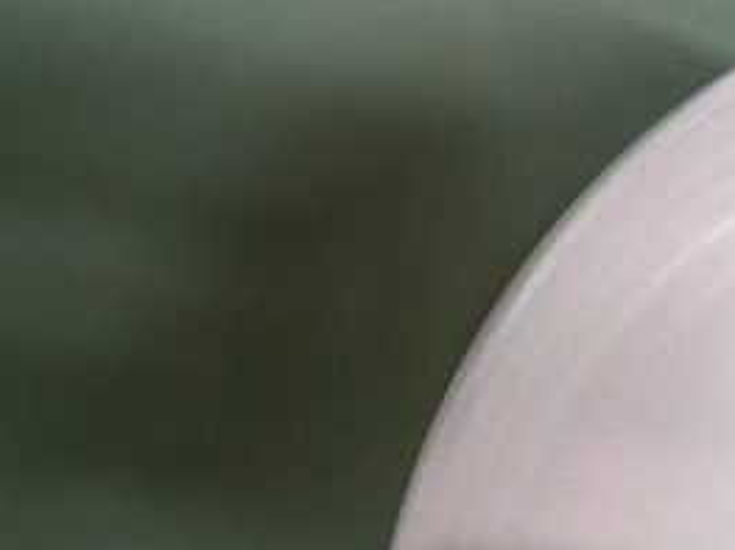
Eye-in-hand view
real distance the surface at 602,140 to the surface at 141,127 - 0.122 m
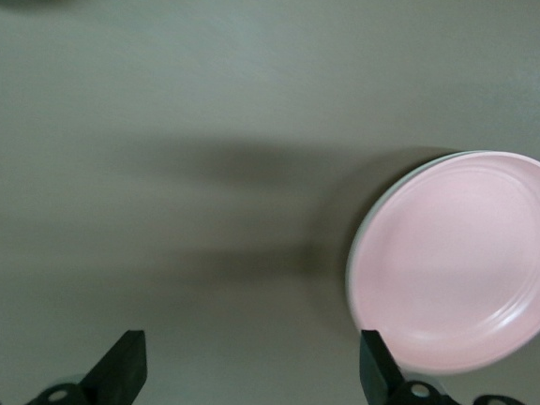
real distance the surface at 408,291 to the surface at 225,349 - 0.170 m
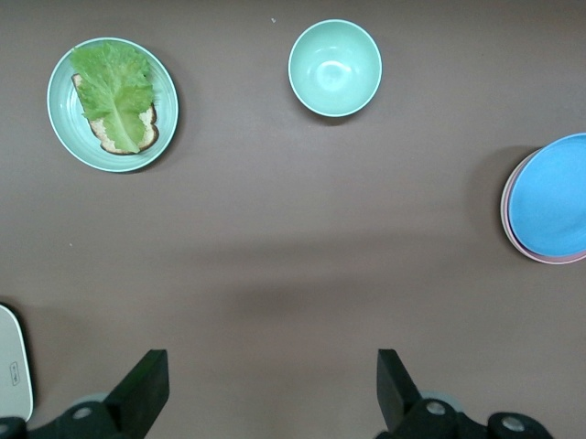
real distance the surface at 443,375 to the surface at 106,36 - 0.799 m
